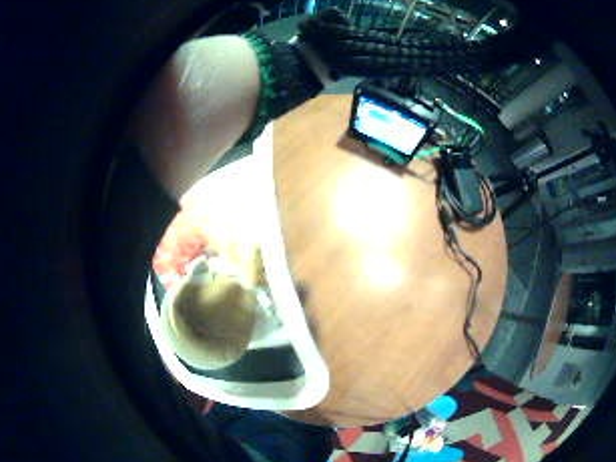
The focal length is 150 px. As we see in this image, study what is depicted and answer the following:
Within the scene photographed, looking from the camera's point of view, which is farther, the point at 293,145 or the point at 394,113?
the point at 293,145

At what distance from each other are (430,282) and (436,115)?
261 mm

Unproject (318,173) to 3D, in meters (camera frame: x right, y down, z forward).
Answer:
(0.015, -0.099, 0.256)

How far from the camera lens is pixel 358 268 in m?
0.217

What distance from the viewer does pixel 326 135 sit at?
0.882 ft

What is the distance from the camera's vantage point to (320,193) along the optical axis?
249 mm

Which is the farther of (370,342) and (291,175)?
(291,175)

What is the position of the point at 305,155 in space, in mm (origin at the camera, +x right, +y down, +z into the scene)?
(-8, -138, 266)

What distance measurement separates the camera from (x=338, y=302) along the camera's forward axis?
0.216 meters

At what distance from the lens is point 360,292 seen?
21.1 centimetres

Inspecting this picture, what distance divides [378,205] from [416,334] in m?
0.231

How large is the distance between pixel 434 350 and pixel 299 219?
13.39 inches

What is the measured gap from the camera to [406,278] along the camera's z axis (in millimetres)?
198

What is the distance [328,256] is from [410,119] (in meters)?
0.234

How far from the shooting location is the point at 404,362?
0.170 metres

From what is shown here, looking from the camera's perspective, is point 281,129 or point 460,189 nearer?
point 460,189

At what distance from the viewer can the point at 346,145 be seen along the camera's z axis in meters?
0.257

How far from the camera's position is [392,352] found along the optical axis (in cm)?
18.0

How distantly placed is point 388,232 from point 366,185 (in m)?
0.086

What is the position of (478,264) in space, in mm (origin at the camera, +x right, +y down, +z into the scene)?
(290, 60, 152)

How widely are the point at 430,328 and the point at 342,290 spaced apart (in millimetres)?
174
